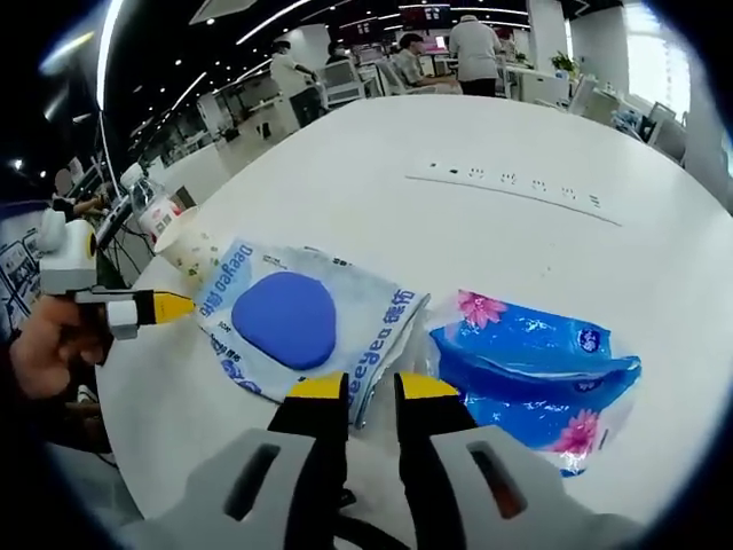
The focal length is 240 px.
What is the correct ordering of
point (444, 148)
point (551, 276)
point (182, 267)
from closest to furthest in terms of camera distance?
point (551, 276) → point (182, 267) → point (444, 148)

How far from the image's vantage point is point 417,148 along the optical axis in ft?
1.120

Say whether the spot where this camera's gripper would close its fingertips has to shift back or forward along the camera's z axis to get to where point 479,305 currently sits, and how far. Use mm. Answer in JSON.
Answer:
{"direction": "forward", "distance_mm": 20}

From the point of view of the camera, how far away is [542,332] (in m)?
0.120

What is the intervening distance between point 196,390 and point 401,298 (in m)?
0.198

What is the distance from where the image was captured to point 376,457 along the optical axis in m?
0.110

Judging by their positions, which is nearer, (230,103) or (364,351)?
(364,351)

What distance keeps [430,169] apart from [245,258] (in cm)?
24.6

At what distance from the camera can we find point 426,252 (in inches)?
7.89

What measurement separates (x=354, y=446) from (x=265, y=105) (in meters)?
5.122

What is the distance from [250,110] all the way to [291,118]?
5.771 feet

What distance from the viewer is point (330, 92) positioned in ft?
6.982

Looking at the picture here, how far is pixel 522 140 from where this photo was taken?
314 millimetres

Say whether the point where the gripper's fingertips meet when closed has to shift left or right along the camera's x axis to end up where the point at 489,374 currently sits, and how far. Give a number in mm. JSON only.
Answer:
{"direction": "right", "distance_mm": 46}

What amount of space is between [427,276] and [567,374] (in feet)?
0.408

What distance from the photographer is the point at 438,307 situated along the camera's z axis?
0.543 feet

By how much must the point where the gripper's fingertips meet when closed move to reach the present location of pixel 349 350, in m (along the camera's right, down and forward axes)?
(-0.025, -0.004, 0.023)

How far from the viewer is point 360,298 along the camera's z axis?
0.171m

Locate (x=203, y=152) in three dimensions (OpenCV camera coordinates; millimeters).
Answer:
(-1257, -890, 1348)

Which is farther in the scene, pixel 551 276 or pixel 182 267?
pixel 182 267

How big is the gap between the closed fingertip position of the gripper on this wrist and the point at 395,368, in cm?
1.8

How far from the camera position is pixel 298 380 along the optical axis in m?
0.147

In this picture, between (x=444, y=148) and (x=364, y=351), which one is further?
(x=444, y=148)

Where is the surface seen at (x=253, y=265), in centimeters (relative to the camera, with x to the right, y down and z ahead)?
(-11.6, -0.6, 22.2)

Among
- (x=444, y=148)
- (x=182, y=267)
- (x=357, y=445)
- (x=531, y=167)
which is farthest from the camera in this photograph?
(x=444, y=148)

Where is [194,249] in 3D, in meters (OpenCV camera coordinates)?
(-0.180, -0.022, 0.200)

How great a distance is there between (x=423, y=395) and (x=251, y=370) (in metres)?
0.132
